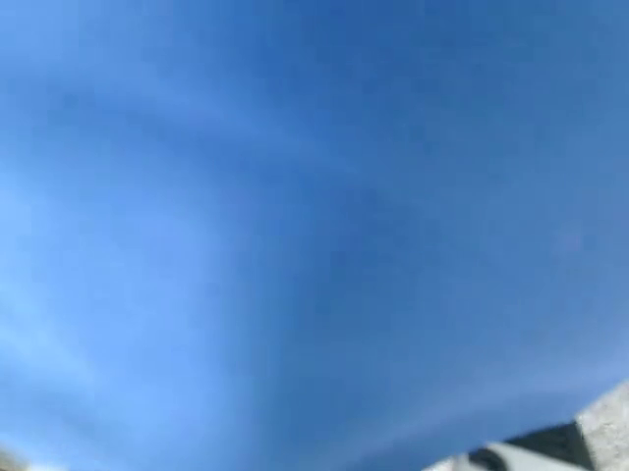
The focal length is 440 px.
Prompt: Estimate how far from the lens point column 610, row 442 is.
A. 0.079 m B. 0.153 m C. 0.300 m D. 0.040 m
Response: B.

